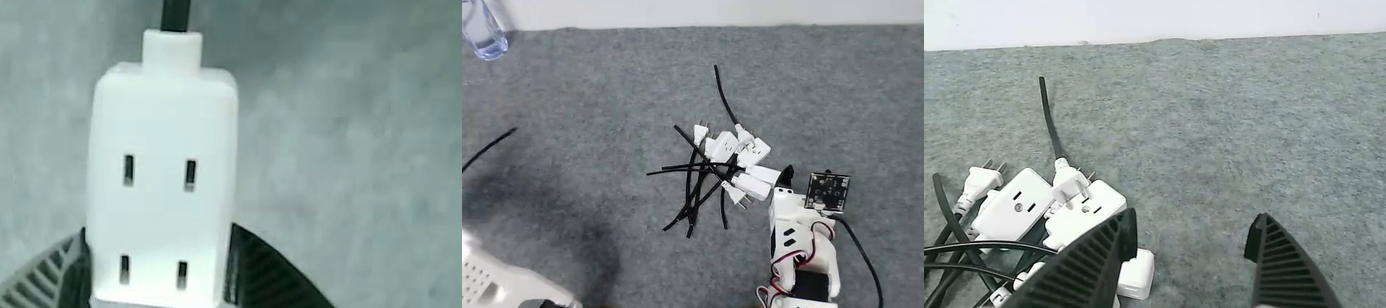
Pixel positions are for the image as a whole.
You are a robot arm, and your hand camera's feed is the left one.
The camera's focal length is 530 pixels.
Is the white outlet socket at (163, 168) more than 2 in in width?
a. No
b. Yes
a
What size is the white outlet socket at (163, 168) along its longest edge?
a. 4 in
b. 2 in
b
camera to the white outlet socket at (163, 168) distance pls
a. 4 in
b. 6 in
a
